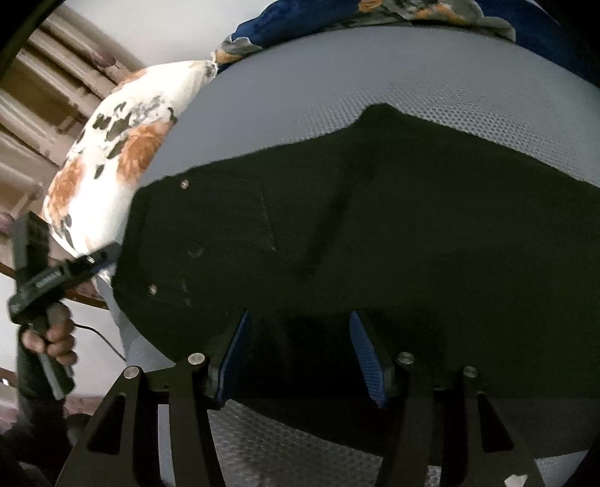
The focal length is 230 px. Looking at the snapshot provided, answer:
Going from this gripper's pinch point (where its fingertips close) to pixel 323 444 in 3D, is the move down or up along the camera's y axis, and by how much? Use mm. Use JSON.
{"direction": "down", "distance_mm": 82}

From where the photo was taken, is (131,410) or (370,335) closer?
(131,410)

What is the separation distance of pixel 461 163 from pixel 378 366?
0.460 ft

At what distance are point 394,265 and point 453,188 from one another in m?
0.067

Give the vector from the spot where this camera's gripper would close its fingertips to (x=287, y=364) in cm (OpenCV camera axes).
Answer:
(-0.9, 3.3, 0.4)

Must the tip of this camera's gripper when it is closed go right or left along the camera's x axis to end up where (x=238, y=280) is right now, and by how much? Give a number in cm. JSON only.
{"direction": "left", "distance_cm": 4.6}

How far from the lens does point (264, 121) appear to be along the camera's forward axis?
0.800 ft

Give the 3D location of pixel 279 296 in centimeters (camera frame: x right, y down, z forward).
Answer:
(-1.3, 2.8, 15.1)

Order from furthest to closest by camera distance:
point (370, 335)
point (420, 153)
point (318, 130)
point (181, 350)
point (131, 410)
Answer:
1. point (318, 130)
2. point (181, 350)
3. point (420, 153)
4. point (370, 335)
5. point (131, 410)

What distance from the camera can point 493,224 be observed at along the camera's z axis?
104 mm

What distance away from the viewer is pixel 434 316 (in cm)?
10.8

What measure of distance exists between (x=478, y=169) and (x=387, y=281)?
103 millimetres

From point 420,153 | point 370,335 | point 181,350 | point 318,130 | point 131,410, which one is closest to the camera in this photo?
point 131,410

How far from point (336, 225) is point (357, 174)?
42 millimetres

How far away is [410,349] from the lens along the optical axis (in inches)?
4.25

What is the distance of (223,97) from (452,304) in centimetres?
45.8

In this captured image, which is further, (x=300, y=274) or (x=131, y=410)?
(x=300, y=274)

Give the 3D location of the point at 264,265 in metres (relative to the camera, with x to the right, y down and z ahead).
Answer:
(-0.025, 0.008, 0.164)

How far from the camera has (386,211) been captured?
0.138 metres

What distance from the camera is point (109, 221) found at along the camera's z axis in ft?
1.205

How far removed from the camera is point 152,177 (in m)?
0.360

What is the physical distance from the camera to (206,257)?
18.5cm

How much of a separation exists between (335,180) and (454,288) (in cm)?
10.8

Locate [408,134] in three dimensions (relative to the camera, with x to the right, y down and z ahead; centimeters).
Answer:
(8.1, -8.8, 14.1)

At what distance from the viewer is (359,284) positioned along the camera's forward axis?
13.2 cm

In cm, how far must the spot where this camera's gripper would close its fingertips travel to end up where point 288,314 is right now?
1.8

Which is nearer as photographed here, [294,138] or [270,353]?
[270,353]
